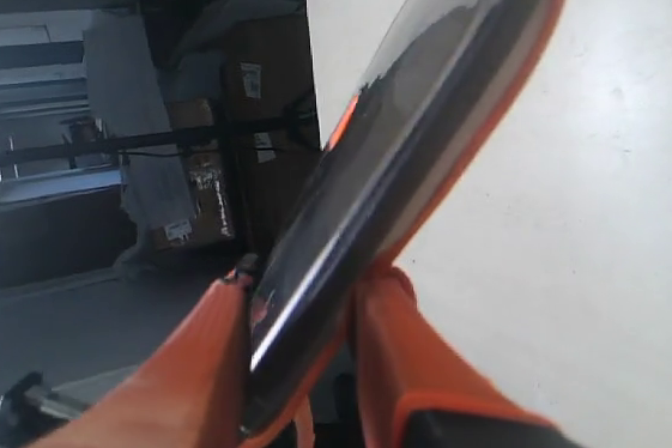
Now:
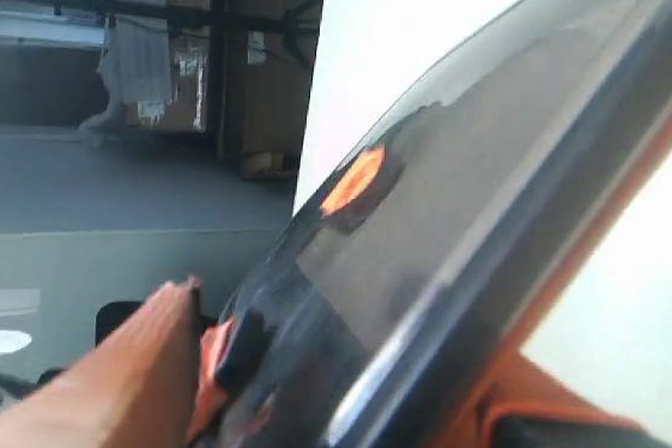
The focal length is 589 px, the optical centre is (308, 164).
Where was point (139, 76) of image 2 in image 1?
[160, 202]
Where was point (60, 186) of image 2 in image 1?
[106, 327]
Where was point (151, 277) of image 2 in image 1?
hidden
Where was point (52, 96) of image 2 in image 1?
[82, 243]
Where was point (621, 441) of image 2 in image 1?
on the gripper
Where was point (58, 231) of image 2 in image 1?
[112, 372]
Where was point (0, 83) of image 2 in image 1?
[31, 243]
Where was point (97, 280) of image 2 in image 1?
hidden
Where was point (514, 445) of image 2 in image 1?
on the gripper
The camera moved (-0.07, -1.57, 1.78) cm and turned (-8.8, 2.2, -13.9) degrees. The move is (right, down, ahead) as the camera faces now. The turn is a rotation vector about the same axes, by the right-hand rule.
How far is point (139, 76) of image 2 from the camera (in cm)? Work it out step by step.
In image 1: (160, 202)
Lens distortion: small
Corrected for the turn = (160, 202) rotated by (8.8, -2.2, 13.9) degrees = (141, 72)
Parallax in y = 72 - 76 = -4 px, too small to triangulate
Depth ~ 172.4 cm
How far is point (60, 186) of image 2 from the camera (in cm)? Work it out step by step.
In image 1: (106, 327)
Lens distortion: small
Corrected for the turn = (106, 327) rotated by (8.8, -2.2, 13.9) degrees = (63, 181)
Parallax in y = 181 - 186 = -5 px, too small to triangulate
Depth ~ 162.1 cm
